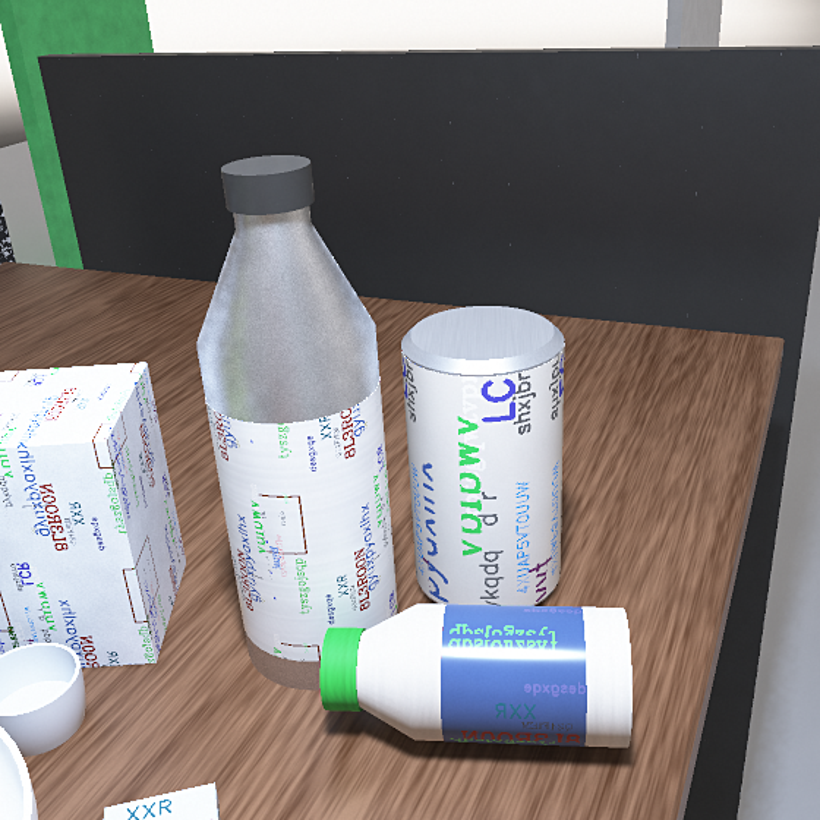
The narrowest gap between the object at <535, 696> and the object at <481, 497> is 3.3 cm.
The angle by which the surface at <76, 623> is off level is 90°.
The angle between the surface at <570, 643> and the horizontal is 22°.
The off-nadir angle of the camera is 63°.
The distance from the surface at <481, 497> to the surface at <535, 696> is 8.7 cm.
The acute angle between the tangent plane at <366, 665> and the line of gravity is 40°.
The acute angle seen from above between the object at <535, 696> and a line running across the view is 6°.
